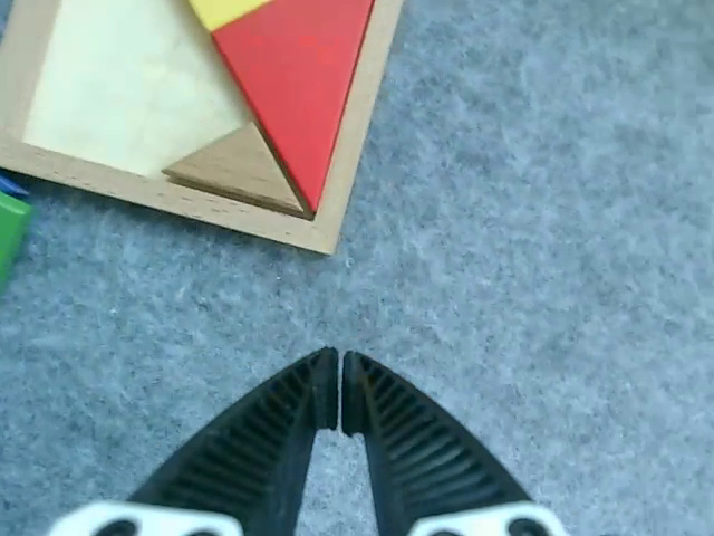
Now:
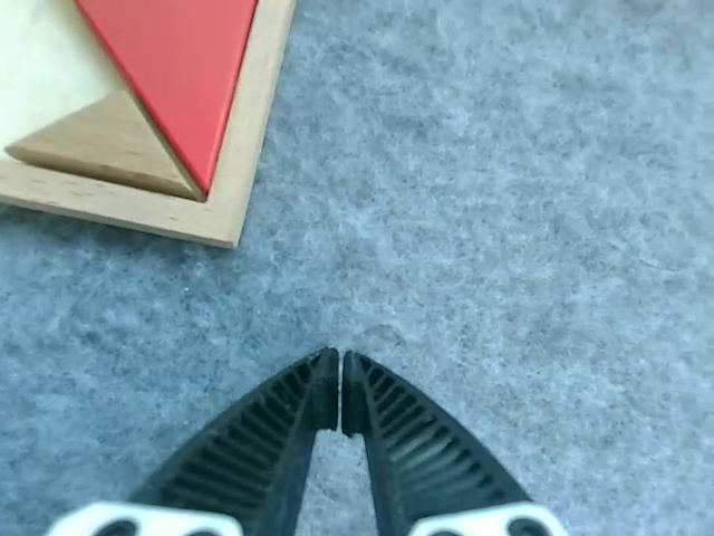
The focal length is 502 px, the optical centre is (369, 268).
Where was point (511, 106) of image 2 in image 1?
[570, 153]
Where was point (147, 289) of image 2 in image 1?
[249, 275]
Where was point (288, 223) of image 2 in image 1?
[363, 235]
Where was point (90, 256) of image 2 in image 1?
[210, 243]
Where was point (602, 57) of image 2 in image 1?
[666, 114]
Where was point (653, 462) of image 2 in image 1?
[615, 461]
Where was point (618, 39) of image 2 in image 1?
[685, 97]
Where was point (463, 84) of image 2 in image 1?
[532, 127]
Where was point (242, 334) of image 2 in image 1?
[316, 319]
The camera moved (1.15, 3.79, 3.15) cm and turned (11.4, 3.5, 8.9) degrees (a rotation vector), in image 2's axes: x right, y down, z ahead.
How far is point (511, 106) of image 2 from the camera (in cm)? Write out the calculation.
Match in image 1: (570, 153)
Lens distortion: small
Corrected for the turn = (570, 153) rotated by (-11.4, -3.5, -8.9) degrees = (518, 230)
Shift in y = 230 - 106 = 124 px
Pixels from centre = 230 - 268 = -38 px
Depth = (focal length · move down - pixels from centre · move ahead) / shift = (502 · 3.79 - (-38) · 3.15) / 124 = (1902.58 - (-119.7)) / 124 = 2022.28 / 124 = 16.3 cm
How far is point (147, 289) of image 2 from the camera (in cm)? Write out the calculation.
Match in image 1: (249, 275)
Lens distortion: small
Corrected for the turn = (249, 275) rotated by (-11.4, -3.5, -8.9) degrees = (223, 399)
Shift in y = 399 - 289 = 110 px
Pixels from centre = 399 - 268 = 131 px
Depth = (focal length · move down - pixels from centre · move ahead) / shift = (502 · 3.79 - 131 · 3.15) / 110 = (1902.58 - 412.65) / 110 = 1489.93 / 110 = 13.5 cm
